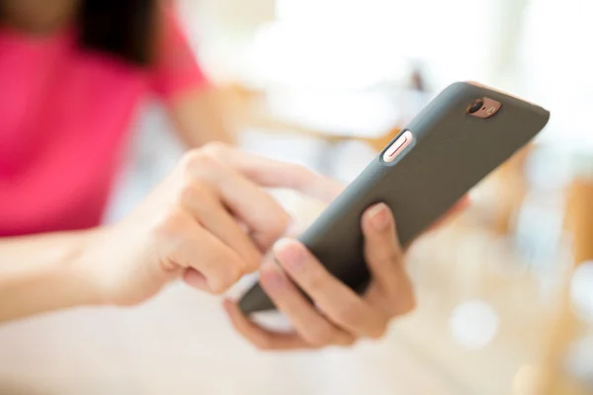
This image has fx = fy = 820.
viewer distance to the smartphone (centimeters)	30.4
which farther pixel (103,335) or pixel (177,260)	pixel (103,335)
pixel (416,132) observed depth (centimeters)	27.3
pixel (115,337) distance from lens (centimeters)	39.5
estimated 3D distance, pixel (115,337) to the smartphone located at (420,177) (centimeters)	17.8
